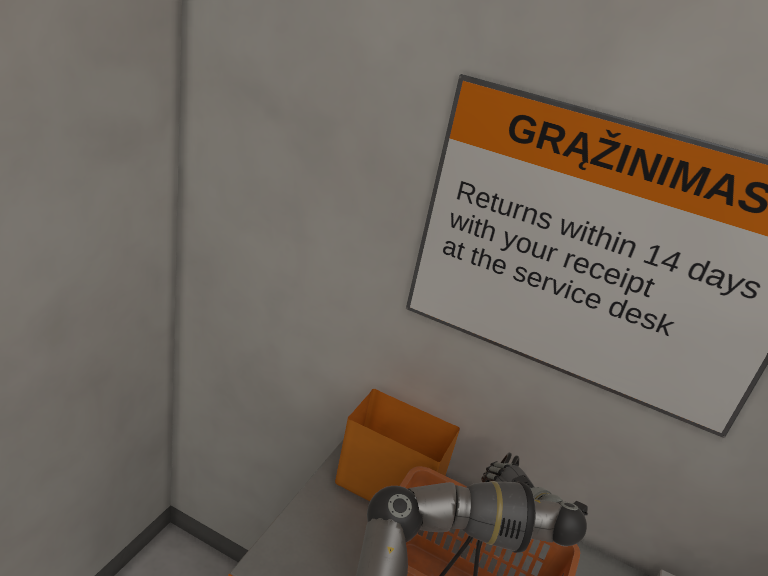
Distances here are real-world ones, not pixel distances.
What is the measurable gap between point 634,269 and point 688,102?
0.36 meters

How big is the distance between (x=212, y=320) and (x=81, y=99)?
31.93 inches

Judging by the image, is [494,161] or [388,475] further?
[388,475]

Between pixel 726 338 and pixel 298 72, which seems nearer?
pixel 726 338

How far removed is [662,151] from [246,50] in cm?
103.8

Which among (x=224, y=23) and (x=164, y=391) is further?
(x=164, y=391)

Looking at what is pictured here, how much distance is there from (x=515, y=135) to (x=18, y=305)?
1.25 meters

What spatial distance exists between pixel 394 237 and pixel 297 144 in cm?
35.6

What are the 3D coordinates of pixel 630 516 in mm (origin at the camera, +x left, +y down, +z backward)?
(-645, 598, -1671)

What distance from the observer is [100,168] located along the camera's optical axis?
162.6cm

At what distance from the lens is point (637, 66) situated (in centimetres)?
127.2

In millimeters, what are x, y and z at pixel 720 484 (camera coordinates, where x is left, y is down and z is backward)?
(-806, 471, -1529)

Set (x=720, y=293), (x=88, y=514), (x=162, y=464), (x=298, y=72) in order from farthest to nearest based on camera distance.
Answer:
(x=162, y=464) > (x=88, y=514) > (x=298, y=72) > (x=720, y=293)

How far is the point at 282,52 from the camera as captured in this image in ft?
5.25

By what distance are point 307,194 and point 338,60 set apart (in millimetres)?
364

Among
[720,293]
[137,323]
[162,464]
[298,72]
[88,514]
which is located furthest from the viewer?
[162,464]

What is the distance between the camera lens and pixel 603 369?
5.050ft

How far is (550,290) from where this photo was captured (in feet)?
4.99

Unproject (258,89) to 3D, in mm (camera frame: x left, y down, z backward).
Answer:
(329, -520, -1672)

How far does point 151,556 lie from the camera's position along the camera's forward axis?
2488 mm

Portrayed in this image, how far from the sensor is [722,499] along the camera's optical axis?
1.54m

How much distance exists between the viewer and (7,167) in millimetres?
1390

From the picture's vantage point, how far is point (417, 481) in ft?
5.20
